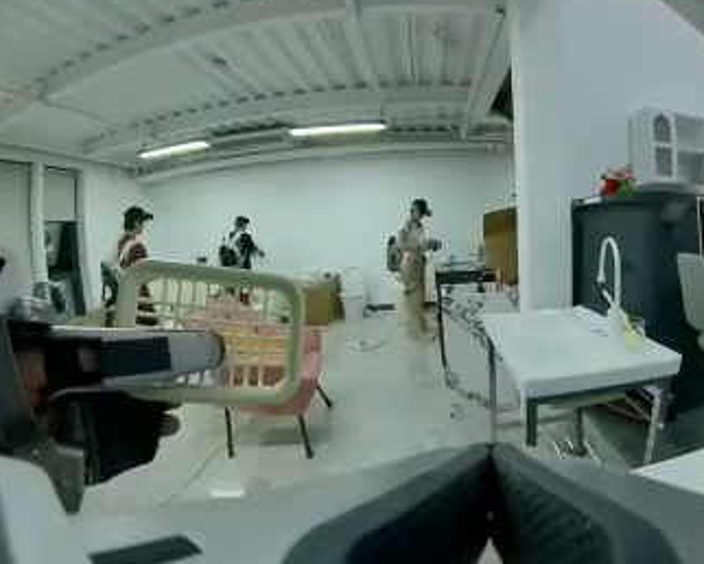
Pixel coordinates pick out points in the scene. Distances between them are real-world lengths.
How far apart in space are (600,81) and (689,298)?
7.383ft

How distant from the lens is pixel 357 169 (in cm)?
474.4

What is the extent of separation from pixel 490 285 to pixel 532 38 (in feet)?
5.08

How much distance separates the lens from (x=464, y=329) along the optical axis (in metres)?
1.90

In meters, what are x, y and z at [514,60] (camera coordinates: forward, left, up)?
(1.442, -0.772, 1.234)

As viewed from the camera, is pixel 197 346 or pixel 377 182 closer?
pixel 197 346

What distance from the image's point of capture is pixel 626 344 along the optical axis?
2.379ft

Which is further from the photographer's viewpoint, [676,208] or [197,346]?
[676,208]

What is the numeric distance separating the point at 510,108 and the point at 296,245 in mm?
3428

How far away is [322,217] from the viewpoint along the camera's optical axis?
193.66 inches

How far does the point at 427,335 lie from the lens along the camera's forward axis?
12.248ft

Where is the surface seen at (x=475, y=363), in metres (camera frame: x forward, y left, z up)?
(1.919, -0.735, -0.520)

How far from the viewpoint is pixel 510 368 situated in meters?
0.83

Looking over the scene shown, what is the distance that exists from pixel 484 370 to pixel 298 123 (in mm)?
3942

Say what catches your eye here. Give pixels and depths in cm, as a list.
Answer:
- soap dish (221,329): 23.3 cm

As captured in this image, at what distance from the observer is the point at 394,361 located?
10.194 ft

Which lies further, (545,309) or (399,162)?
(399,162)

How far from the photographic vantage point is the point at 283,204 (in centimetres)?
501.2
